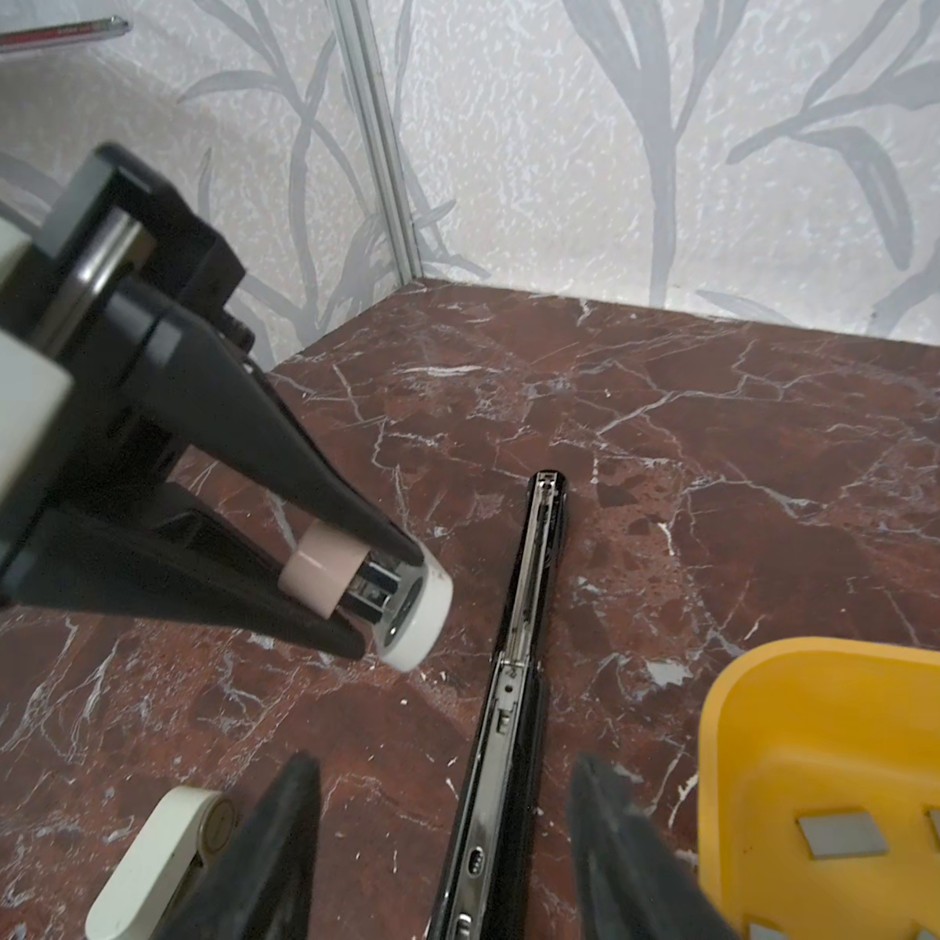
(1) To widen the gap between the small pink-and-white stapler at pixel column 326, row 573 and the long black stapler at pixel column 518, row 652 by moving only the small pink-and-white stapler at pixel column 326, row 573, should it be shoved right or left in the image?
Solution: Left.
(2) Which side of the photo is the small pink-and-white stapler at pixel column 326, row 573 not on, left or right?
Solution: Right.
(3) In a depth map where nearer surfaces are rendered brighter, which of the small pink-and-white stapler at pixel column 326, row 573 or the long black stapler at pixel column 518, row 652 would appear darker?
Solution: The long black stapler.
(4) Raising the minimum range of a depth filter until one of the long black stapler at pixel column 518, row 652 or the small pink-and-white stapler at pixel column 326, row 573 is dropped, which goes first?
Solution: The small pink-and-white stapler.
